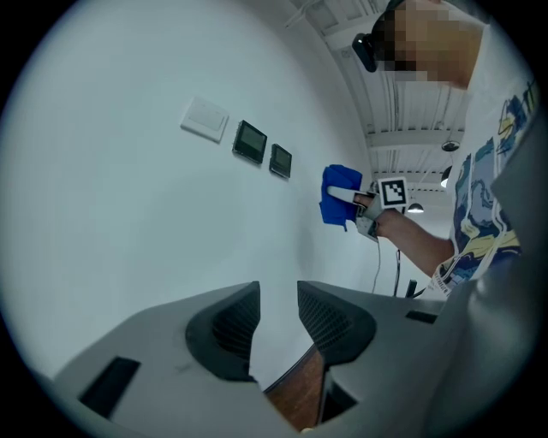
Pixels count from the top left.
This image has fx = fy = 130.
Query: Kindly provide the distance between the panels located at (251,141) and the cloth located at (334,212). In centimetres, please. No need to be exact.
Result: Around 27 cm.
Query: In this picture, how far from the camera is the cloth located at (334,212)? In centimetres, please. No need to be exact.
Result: 30 cm.
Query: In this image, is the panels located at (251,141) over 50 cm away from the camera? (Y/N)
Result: N
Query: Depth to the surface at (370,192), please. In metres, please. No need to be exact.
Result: Approximately 0.25 m.
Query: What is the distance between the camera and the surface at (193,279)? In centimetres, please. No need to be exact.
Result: Somewhere near 22 cm.
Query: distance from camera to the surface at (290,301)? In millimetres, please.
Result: Close to 447 mm.
